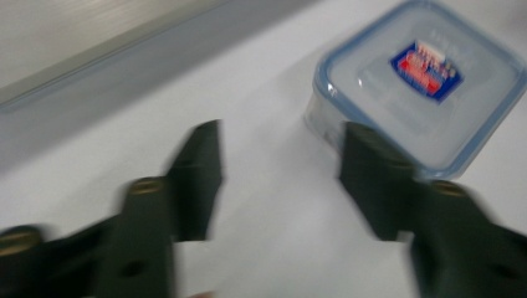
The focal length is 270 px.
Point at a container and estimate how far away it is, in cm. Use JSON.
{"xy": [419, 85], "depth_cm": 14.8}
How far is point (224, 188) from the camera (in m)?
0.164
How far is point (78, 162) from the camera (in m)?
0.158
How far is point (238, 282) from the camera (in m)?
0.142
